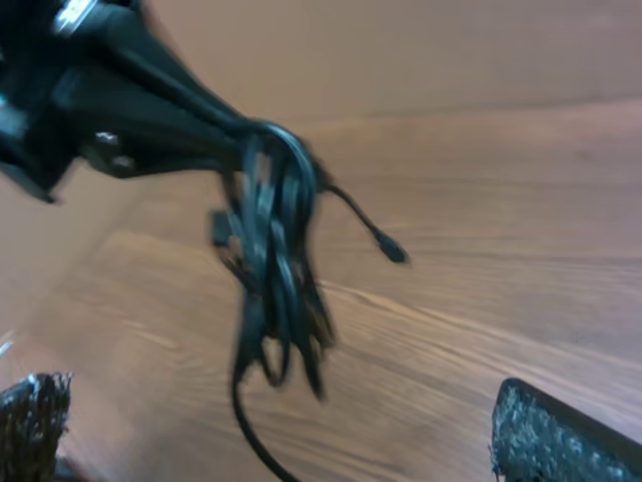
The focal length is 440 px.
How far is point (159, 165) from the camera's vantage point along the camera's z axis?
0.643 feet

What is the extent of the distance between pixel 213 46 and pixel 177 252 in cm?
46.1

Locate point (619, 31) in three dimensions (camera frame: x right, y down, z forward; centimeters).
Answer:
(35.6, -25.1, 54.5)

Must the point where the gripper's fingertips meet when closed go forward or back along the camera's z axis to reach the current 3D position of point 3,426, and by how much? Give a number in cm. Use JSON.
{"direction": "back", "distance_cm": 2.7}

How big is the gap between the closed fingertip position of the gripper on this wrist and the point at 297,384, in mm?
425

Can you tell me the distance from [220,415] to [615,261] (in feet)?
1.50

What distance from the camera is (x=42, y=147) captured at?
160mm

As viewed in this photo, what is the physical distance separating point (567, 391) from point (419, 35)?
530 millimetres

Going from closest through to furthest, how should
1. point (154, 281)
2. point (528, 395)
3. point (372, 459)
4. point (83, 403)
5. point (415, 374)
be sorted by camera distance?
point (528, 395) → point (372, 459) → point (415, 374) → point (83, 403) → point (154, 281)

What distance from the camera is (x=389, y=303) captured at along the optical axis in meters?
0.53

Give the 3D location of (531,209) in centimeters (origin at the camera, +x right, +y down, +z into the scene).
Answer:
(24.9, -3.8, 53.6)

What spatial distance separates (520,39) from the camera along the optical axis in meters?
0.60

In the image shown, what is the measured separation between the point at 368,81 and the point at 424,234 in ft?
1.15

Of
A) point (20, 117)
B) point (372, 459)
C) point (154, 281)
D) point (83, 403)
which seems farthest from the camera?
point (154, 281)

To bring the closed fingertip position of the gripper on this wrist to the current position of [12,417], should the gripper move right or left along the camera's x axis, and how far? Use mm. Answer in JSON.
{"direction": "left", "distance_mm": 45}

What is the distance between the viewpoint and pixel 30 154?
6.13 inches

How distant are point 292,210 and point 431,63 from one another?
0.63 metres

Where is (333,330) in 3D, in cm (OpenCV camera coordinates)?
(1.4, 10.8, 53.2)

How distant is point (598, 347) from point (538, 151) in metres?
0.29

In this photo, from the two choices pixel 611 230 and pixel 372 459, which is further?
pixel 611 230

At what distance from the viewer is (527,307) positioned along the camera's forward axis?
0.45m

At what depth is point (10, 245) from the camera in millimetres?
851

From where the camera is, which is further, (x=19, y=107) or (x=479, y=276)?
(x=479, y=276)

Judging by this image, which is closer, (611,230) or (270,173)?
(270,173)

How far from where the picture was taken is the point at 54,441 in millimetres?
83

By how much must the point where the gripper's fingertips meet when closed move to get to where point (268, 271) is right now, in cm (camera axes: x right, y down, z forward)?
(-1.0, -2.4, 5.0)

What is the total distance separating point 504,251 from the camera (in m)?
0.51
